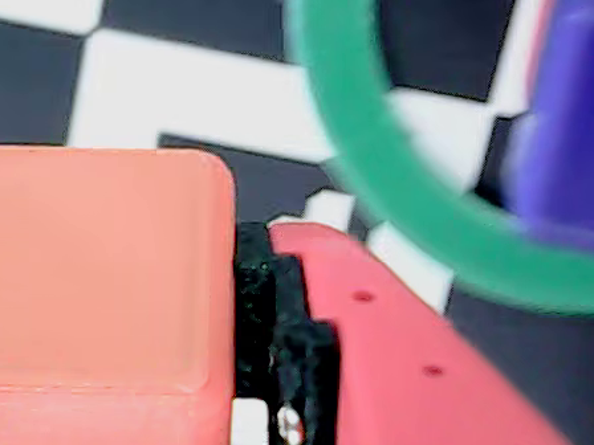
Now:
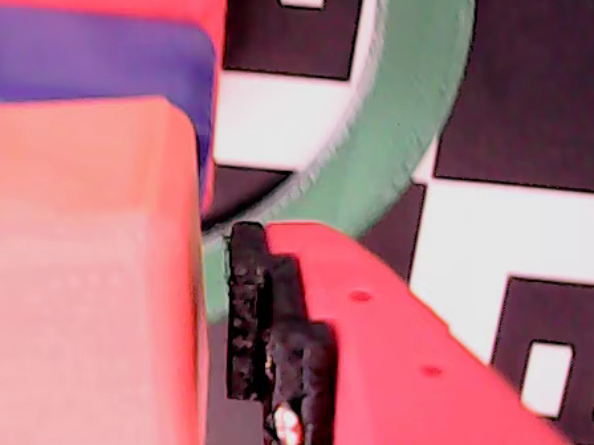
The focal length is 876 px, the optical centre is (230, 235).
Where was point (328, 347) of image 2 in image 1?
on the gripper
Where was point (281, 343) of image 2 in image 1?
on the gripper
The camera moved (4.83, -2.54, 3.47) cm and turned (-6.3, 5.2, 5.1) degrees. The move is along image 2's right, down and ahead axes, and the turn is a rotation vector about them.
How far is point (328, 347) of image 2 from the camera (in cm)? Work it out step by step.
Same point in image 1: it moves with the camera, so can't triangulate
Estimated depth: about 9.7 cm
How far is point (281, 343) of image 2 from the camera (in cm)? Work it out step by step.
Same point in image 1: it moves with the camera, so can't triangulate
Estimated depth: about 9.8 cm
